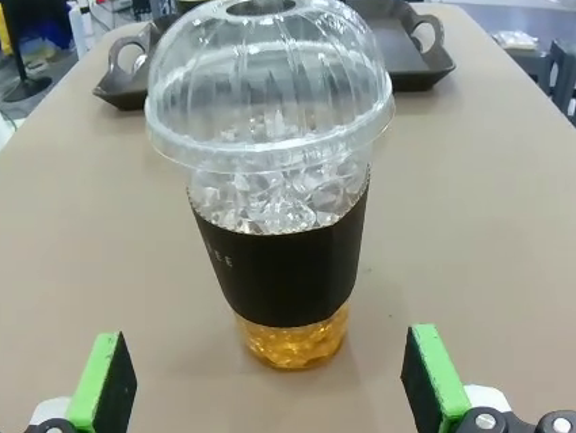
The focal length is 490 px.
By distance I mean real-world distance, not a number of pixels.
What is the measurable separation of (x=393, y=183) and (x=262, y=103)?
0.783 feet

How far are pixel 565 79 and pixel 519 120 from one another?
180.3 centimetres

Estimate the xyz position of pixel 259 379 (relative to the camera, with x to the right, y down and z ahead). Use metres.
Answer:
(-0.015, 0.085, 0.247)

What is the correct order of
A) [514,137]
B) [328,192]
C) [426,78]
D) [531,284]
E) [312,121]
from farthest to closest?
[426,78] → [514,137] → [531,284] → [328,192] → [312,121]

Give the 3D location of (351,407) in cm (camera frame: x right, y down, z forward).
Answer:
(3.0, 9.5, 22.9)

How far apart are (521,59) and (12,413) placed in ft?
6.852

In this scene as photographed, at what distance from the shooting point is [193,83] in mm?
155

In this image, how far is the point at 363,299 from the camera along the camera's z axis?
0.932 ft

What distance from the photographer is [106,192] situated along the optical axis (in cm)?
39.2

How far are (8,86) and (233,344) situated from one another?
3433 mm

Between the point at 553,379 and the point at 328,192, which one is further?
the point at 553,379

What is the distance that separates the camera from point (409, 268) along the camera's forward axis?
0.299 m

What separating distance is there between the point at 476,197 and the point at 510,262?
7.0 centimetres

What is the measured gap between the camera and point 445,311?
269mm

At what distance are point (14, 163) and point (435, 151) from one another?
40.6 centimetres

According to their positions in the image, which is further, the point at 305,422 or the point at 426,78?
the point at 426,78

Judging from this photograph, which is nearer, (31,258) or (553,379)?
(553,379)

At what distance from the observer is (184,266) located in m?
0.317

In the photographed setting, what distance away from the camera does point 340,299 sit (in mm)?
217

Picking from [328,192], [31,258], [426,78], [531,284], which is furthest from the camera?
[426,78]

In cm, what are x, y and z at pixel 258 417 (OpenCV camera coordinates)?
(-1.6, 9.9, 23.0)

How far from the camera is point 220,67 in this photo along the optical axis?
0.497 ft

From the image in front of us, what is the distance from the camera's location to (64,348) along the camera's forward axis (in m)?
0.268
